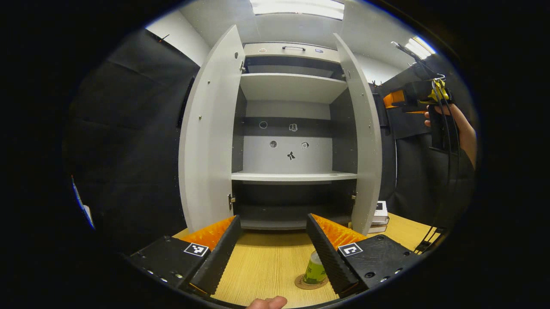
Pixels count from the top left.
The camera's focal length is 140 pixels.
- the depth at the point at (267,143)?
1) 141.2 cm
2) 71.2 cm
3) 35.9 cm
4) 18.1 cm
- 2
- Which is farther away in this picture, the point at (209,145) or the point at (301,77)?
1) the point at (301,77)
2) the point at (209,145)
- 1
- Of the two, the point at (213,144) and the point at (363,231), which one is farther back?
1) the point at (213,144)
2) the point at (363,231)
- 2
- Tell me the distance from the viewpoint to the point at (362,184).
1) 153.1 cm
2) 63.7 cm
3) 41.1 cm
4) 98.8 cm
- 3
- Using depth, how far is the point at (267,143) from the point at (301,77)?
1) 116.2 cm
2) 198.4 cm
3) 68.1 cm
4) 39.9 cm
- 4
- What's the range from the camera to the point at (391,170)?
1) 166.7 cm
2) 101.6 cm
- 2
